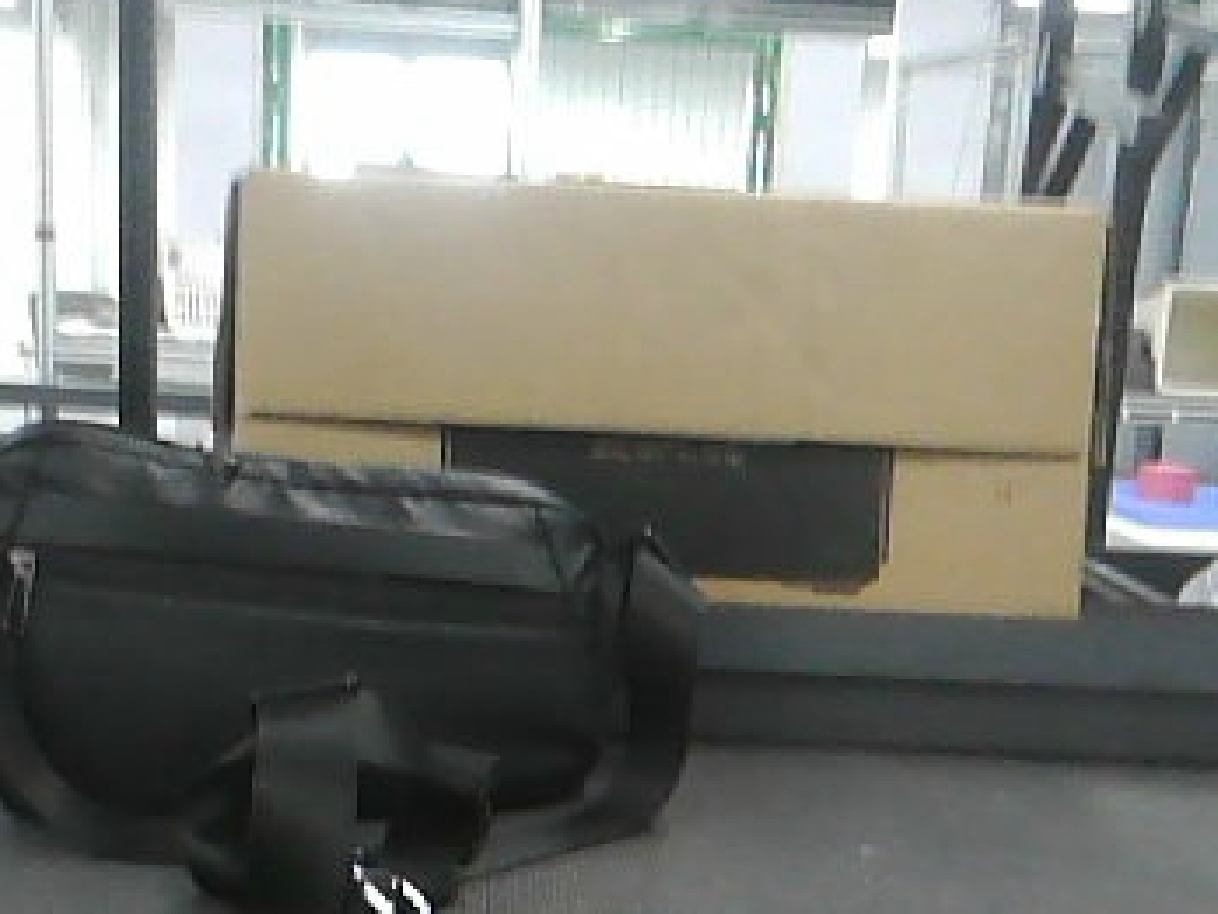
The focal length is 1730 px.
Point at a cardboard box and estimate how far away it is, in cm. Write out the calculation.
Pixel: (841, 390)
Opposite edges: (229, 373), (1089, 413)
Size in the image = √((1089 - 229)² + (413 - 373)²) = 861 px
Actual size ≈ 44.4 cm
Depth = focal length · actual size / size in the image = 1730 · 44.4 / 861 = 89.2 cm
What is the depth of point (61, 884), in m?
0.684
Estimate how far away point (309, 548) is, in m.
0.744
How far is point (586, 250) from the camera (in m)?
0.877
